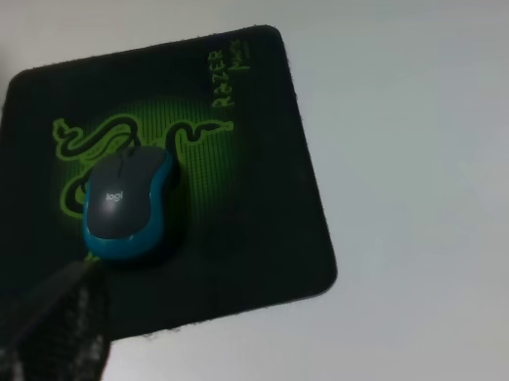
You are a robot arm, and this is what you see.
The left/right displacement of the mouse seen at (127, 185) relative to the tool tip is 0.13 m to the left.
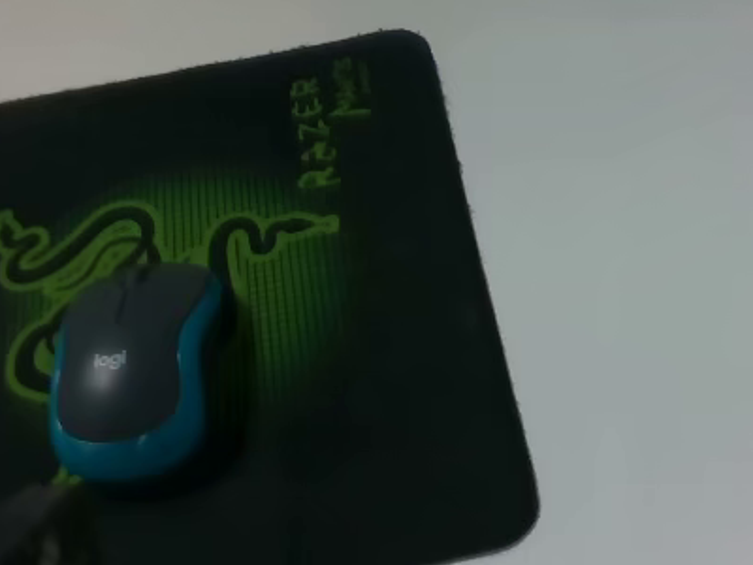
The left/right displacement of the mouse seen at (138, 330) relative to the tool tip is 0.13 m to the left.
